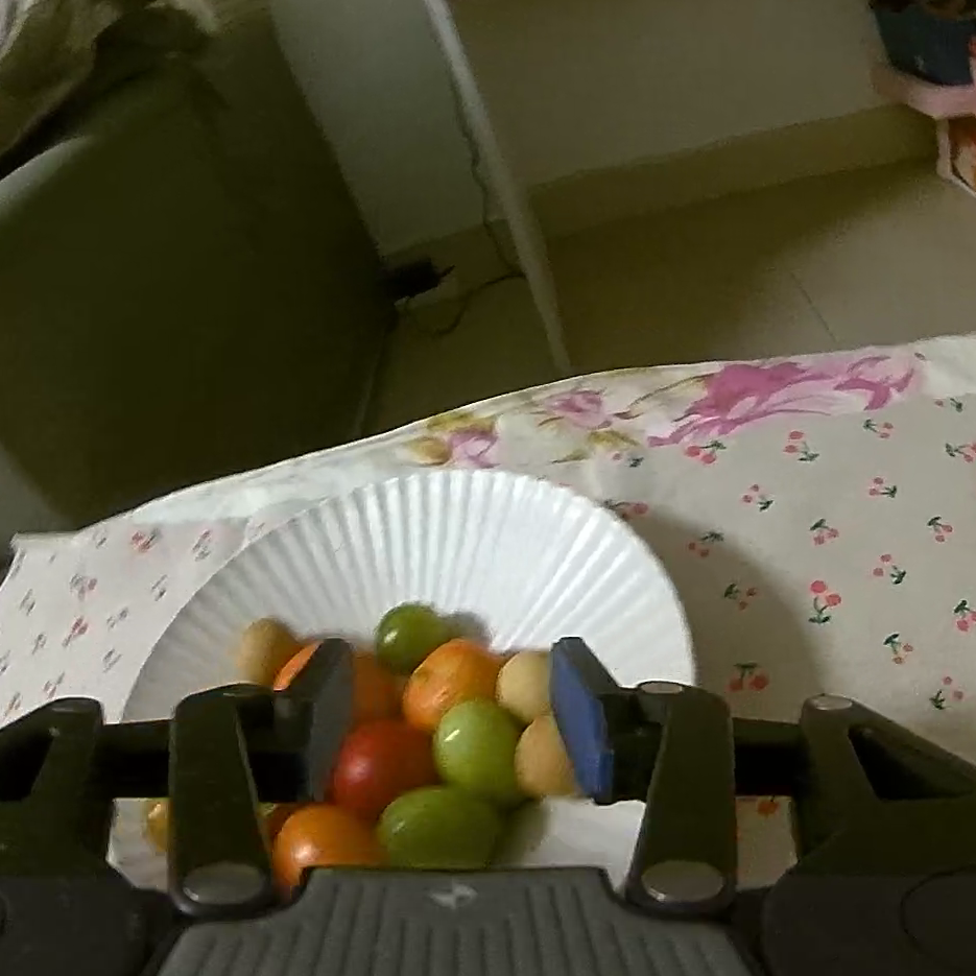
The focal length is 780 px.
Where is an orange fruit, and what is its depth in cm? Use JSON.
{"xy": [459, 668], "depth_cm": 24.2}
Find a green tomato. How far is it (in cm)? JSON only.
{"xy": [431, 828], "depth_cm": 19.8}
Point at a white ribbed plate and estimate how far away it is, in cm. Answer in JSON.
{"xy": [529, 565], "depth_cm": 27.4}
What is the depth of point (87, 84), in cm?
55.9
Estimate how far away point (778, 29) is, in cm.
95.8
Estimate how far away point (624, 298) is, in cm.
103.7
